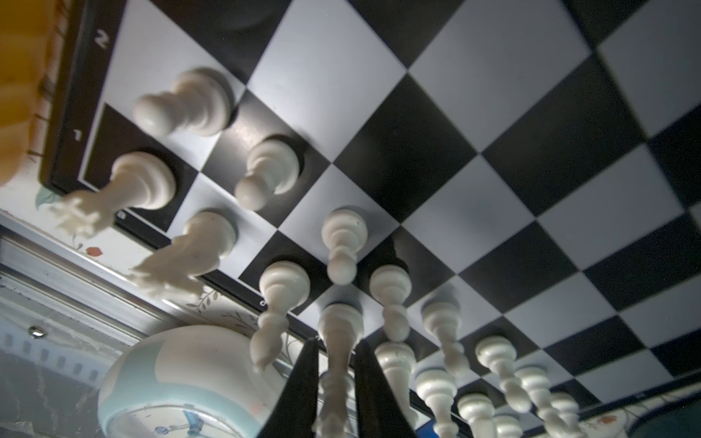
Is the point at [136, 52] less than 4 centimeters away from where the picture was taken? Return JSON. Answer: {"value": false}
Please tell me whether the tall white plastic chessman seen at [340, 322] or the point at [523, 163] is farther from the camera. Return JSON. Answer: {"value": "tall white plastic chessman seen at [340, 322]"}
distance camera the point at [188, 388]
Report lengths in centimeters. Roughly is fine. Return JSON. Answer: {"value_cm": 12}
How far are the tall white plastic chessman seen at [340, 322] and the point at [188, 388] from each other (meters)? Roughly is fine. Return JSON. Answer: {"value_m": 0.08}
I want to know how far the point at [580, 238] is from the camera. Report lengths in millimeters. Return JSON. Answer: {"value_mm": 85}
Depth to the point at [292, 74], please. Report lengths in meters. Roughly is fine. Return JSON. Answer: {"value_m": 0.07}
